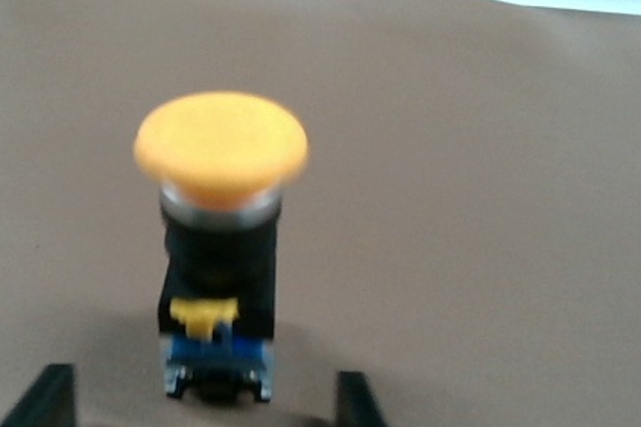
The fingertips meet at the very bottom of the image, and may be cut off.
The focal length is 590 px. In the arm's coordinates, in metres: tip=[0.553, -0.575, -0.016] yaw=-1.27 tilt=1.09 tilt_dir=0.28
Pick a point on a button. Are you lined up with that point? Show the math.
Button: at (219, 236)
Spot straight below the gripper: (204, 417)
Error right in the picture ≈ 0.004 m
Error up in the picture ≈ -0.004 m
Picture right, in the arm's axes = (cos(yaw), sin(yaw)) = (cos(-1.27), sin(-1.27)) = (0.296, -0.955)
Picture up, in the arm's axes = (-sin(yaw), cos(yaw)) = (0.955, 0.296)
Move = error right × picture right + error up × picture up = 0.004 × (0.296, -0.955) + (-0.004) × (0.955, 0.296) = (-0.003, -0.005) m
New position = tip + move = (0.553, -0.575) + (-0.003, -0.005) = (0.550, -0.580) m
Length of the move = √((-0.003)² + (-0.005)²) = 0.006 m
Lined up (within 0.02 m)? 0.006 < 0.02, so yes
